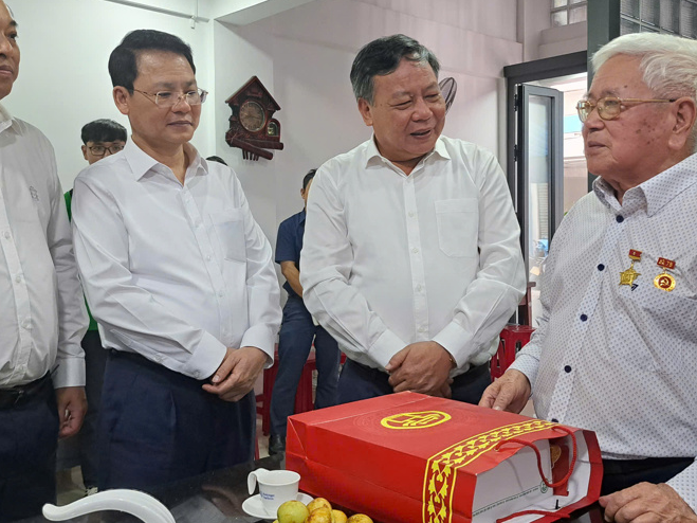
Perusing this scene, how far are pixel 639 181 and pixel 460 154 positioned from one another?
0.76 metres

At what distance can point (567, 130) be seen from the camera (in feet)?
32.1

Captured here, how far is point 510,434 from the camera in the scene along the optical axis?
1095 mm

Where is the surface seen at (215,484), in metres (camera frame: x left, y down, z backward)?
(0.24, 0.41, -1.34)

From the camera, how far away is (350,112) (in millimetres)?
5748

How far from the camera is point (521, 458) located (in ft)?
3.72

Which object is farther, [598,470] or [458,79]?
[458,79]

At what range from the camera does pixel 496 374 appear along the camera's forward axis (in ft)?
16.4

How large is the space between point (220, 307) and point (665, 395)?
3.88 feet

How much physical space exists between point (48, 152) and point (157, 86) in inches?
15.4

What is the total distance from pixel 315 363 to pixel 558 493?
3433 mm

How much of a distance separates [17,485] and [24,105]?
2.78m

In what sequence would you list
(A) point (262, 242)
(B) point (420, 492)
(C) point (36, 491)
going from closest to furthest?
(B) point (420, 492) → (C) point (36, 491) → (A) point (262, 242)

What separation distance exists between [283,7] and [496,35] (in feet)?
10.4

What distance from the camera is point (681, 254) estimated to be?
1313 mm

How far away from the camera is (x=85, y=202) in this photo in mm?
2046

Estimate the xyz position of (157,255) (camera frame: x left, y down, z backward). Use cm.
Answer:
(54, -2, -201)

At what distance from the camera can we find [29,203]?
1.96 meters

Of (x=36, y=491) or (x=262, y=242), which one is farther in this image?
(x=262, y=242)

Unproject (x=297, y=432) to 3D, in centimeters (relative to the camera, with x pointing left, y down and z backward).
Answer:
(9, 29, -125)

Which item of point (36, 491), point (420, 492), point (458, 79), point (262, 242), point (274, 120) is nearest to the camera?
point (420, 492)

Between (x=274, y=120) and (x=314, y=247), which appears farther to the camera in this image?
(x=274, y=120)

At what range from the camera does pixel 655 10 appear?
373 cm
